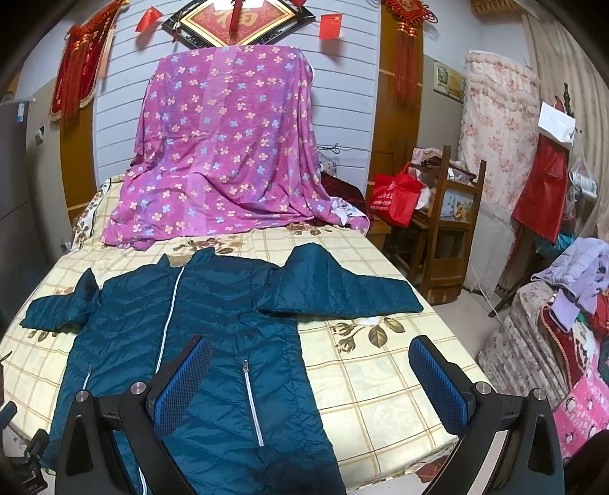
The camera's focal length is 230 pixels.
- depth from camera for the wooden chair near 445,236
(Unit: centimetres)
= 126.4
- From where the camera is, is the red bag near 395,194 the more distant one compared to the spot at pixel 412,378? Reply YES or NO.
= YES
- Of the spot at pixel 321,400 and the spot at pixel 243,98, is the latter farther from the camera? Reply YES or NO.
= YES
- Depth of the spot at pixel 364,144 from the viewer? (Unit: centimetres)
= 126.2
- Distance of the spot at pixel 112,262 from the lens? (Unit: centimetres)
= 65.0
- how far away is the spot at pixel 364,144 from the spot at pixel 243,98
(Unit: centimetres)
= 75.7
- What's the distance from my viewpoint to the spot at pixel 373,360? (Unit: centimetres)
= 43.6
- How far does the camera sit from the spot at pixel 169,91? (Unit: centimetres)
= 76.0
